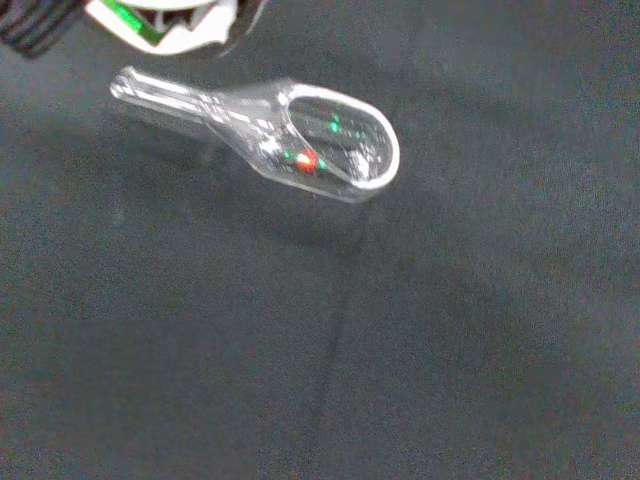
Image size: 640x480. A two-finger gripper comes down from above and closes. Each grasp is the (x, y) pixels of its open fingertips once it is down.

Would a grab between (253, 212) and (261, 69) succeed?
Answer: Yes

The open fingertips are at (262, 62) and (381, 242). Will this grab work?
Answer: Yes

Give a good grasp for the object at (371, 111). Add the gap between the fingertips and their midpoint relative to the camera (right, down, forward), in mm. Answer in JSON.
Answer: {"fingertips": [[248, 202], [359, 87]], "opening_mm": 70, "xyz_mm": [-6, -39, 237]}

